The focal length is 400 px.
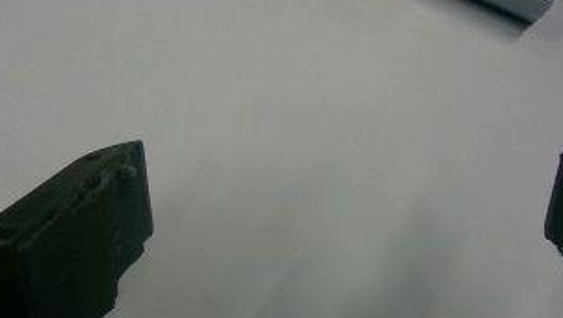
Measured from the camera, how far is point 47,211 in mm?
65

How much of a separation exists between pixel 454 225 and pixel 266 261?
75 mm

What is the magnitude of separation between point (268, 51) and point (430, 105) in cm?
8.7

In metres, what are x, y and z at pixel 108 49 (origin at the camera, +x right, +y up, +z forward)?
(-0.088, 0.056, 0.210)

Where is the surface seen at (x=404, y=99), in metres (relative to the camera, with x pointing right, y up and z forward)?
(0.061, 0.029, 0.194)

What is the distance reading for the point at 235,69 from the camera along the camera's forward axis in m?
0.20

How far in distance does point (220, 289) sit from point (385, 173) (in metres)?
0.08

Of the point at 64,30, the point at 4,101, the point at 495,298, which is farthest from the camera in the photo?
the point at 64,30

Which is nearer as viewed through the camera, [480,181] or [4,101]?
[480,181]

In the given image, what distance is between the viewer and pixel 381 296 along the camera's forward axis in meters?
0.14

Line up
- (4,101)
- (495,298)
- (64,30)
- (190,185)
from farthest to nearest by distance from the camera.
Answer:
(64,30) → (4,101) → (190,185) → (495,298)

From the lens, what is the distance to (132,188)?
8.4 cm

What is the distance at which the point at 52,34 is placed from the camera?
0.707 ft

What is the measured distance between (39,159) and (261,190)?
92 millimetres

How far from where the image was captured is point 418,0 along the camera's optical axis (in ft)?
0.78

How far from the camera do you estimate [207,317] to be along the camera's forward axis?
0.453ft

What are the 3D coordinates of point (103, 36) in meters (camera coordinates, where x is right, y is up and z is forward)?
(-0.093, 0.065, 0.216)

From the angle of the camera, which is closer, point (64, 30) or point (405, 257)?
point (405, 257)

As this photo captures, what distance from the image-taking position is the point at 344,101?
0.630ft

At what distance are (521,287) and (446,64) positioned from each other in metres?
0.12

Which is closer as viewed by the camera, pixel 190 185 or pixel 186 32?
pixel 190 185

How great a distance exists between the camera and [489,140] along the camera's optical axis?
7.09 inches

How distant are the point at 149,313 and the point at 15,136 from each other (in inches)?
3.95
